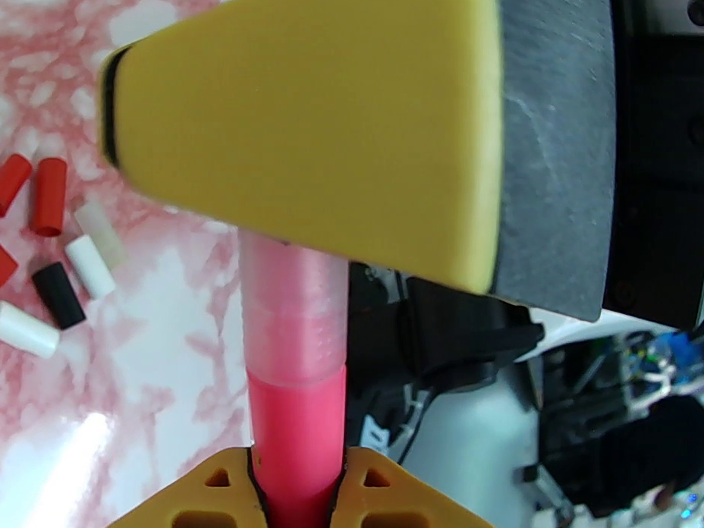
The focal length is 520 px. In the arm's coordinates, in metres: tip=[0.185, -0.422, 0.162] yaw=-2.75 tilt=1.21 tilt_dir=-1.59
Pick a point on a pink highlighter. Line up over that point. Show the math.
Pink highlighter: pixel (296, 415)
Spot straight below the gripper: (9, 457)
Offset right in the image ≈ -0.019 m, after correcting for the viewing angle (in raw pixels, the point is right of the landing spot)
Offset up in the image ≈ 0.003 m
Image right, in the arm's axes = (cos(yaw), sin(yaw)) = (cos(-2.75), sin(-2.75)) = (-0.924, -0.382)
Image up, in the arm's axes = (-sin(yaw), cos(yaw)) = (0.382, -0.924)
Move = offset right × image right + offset up × image up = -0.019 × (-0.924, -0.382) + 0.003 × (0.382, -0.924) = (0.019, 0.004) m
New position = tip + move = (0.185, -0.422) + (0.019, 0.004) = (0.204, -0.418) m
Length of the move = √(0.019² + 0.004²) = 0.019 m
Already lined up (within 0.02 m)? 0.019 < 0.02, so yes
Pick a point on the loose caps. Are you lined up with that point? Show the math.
Loose caps: pixel (48, 197)
Spot straight below the gripper: (9, 457)
Offset right in the image ≈ -0.009 m, after correcting for the viewing angle (in raw pixels, the point is right of the landing spot)
Offset up in the image ≈ 0.124 m
Image right, in the arm's axes = (cos(yaw), sin(yaw)) = (cos(-2.75), sin(-2.75)) = (-0.924, -0.382)
Image up, in the arm's axes = (-sin(yaw), cos(yaw)) = (0.382, -0.924)
Move = offset right × image right + offset up × image up = -0.009 × (-0.924, -0.382) + 0.124 × (0.382, -0.924) = (0.056, -0.111) m
New position = tip + move = (0.185, -0.422) + (0.056, -0.111) = (0.241, -0.533) m
Length of the move = √(0.056² + (-0.111)²) = 0.124 m
Lined up (within 0.02 m)? 0.124 ≥ 0.02, so no
